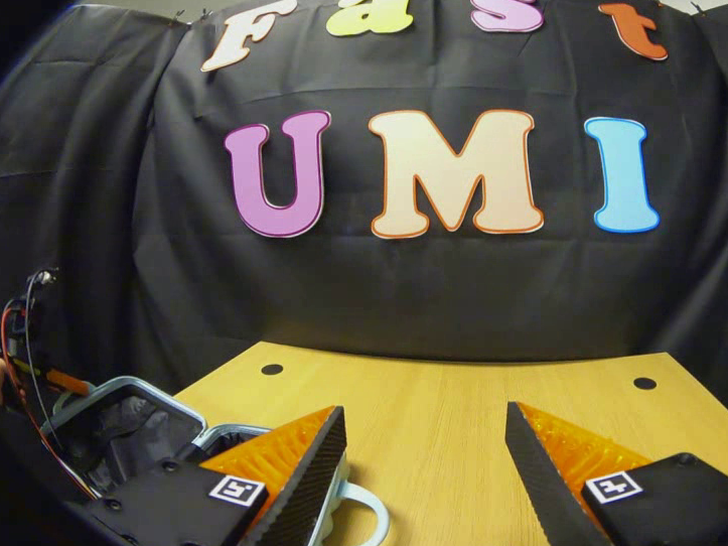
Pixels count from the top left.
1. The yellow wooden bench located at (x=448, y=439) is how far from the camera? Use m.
Roughly 0.460 meters.
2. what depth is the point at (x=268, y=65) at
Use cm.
Roughly 65.9 centimeters.
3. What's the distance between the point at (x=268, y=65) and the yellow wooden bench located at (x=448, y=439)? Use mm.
Roughly 1035 millimeters.
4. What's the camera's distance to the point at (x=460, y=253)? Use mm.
Roughly 635 millimeters.
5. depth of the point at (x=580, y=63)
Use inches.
Roughly 18.6 inches.
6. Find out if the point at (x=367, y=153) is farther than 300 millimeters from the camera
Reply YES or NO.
YES.
